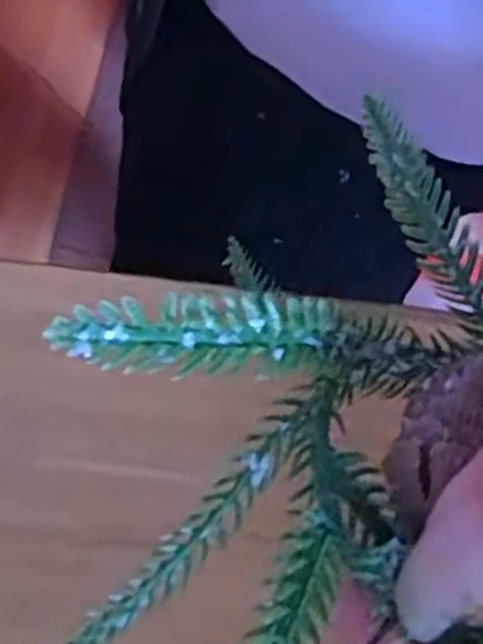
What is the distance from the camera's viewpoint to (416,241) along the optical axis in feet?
0.582

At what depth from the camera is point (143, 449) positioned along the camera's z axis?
0.232m

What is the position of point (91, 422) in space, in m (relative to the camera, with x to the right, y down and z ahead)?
(-0.037, 0.024, 0.236)

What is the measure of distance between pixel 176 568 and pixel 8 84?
0.756 meters

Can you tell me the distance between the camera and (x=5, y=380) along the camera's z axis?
0.243m

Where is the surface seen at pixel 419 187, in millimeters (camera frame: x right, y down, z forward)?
(37, -28, 178)

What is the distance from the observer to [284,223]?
1.334 ft

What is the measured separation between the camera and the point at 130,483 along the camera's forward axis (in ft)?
0.759

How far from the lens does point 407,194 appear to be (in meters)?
0.180

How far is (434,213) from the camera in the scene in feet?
0.575

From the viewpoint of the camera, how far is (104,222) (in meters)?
0.992

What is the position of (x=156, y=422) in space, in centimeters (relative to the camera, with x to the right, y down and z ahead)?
(-2.0, 2.4, 23.2)

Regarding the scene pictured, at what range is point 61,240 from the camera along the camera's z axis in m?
0.994
